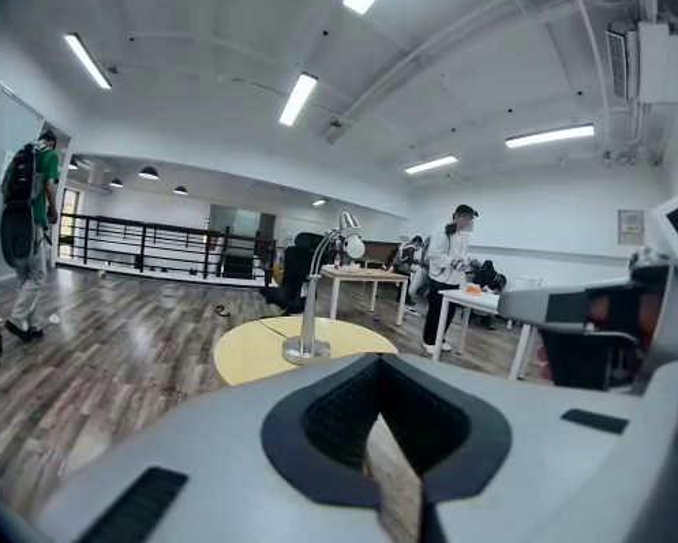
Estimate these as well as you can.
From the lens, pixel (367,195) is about 4826 millimetres away.
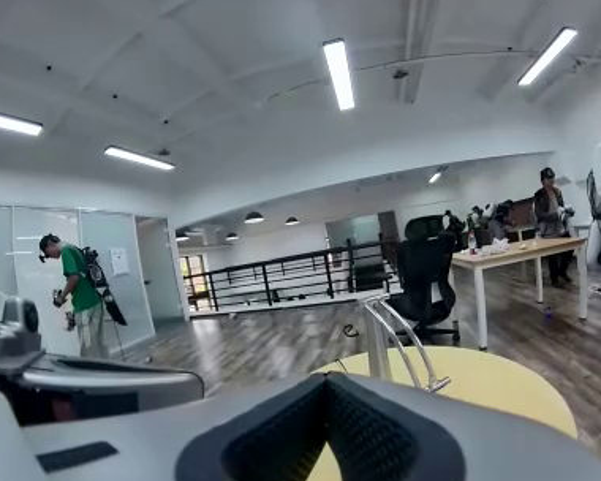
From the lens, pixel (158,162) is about 3626 millimetres away.
